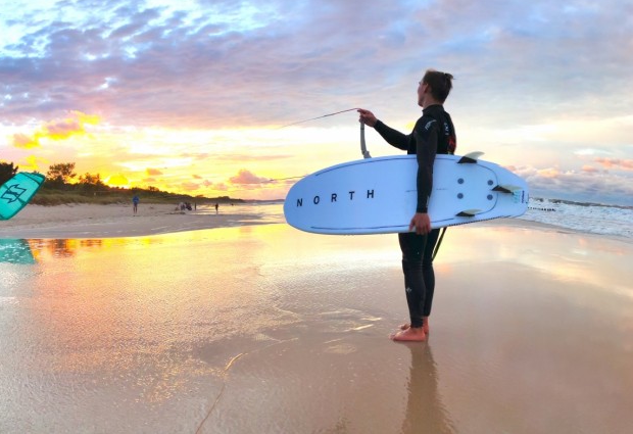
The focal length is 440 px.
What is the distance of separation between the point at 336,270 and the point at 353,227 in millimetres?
1806

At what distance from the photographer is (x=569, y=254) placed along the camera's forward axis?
23.3 feet

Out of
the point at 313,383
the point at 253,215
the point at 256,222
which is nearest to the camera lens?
the point at 313,383

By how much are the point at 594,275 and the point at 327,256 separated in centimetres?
354

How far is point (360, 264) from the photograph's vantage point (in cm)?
592

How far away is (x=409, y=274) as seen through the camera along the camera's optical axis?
3.23 m

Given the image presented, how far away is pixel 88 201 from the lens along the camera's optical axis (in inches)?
1633

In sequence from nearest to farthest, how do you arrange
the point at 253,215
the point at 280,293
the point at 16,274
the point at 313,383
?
the point at 313,383
the point at 280,293
the point at 16,274
the point at 253,215

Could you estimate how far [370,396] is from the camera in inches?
88.4

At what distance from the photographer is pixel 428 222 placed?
3.08 m

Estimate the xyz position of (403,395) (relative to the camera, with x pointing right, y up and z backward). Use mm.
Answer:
(451, -923, -2260)

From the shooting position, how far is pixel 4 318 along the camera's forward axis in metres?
3.49

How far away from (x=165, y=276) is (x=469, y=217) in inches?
141

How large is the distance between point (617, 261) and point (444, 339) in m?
4.98

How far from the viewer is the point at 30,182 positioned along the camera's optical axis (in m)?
17.3

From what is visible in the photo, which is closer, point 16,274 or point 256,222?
point 16,274

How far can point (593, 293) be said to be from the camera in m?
4.47

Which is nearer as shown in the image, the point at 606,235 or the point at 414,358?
the point at 414,358

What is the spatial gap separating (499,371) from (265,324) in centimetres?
169

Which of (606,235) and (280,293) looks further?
(606,235)

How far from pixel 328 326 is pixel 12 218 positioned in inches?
786

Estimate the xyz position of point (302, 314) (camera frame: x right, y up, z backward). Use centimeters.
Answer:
(-11, -82, -369)

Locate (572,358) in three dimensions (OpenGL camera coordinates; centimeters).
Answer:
(161, -89, -274)
